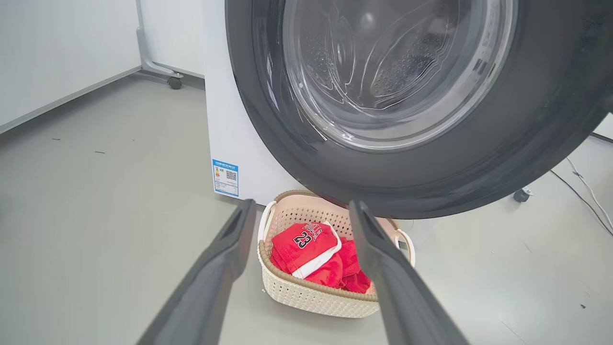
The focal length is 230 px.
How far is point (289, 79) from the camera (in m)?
0.417
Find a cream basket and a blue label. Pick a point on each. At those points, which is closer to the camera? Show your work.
Cream basket: at (311, 295), depth ≈ 40.4 cm
Blue label: at (224, 178), depth ≈ 58.1 cm
Compare the depths: 40.4 < 58.1
Answer: cream basket
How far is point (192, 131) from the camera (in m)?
0.813
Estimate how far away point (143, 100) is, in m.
0.885
